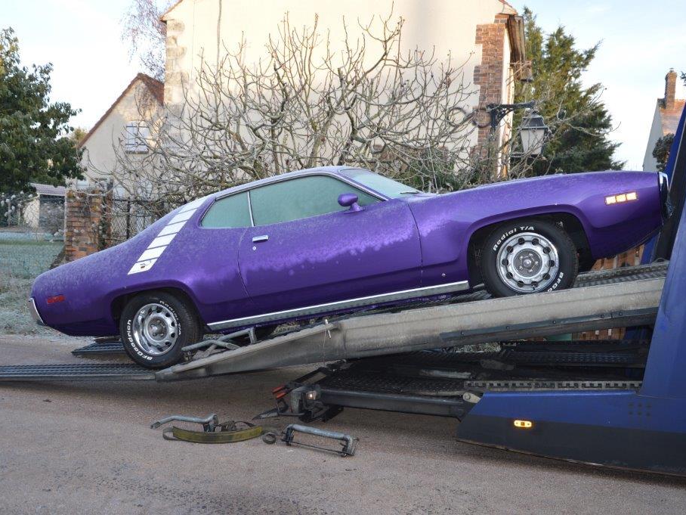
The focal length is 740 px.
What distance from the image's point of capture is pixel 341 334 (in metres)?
4.95

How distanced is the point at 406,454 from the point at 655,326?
5.67 ft

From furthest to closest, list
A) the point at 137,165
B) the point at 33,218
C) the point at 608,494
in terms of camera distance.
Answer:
the point at 33,218 → the point at 137,165 → the point at 608,494

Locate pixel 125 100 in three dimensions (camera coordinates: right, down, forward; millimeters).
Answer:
(-10561, -7579, 35912)

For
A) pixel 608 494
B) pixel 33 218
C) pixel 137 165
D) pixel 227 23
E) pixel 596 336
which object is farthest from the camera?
pixel 227 23

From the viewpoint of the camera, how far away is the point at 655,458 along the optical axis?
392 cm

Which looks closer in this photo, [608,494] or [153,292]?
[608,494]

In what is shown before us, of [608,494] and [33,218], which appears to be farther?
[33,218]

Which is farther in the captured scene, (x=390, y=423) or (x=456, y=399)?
(x=390, y=423)

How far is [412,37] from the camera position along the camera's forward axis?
17.5m

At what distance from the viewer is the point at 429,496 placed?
3879 mm

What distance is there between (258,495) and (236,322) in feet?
6.58

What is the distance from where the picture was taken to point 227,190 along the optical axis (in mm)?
6052

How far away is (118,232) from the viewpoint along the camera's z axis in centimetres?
1293

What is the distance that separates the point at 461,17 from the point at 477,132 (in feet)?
8.79

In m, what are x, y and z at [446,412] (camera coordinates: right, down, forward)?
(0.65, 0.97, 4.64)

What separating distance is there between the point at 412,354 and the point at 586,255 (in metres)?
1.66

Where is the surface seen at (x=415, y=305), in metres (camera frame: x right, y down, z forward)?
(0.52, 0.35, 5.27)

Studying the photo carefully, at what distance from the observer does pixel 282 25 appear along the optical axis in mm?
17936

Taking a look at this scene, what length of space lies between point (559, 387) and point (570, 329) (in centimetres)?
34

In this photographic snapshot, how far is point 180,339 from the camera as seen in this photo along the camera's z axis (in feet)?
19.1

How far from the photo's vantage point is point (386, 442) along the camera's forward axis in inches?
198

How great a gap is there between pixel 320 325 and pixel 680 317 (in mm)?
2235
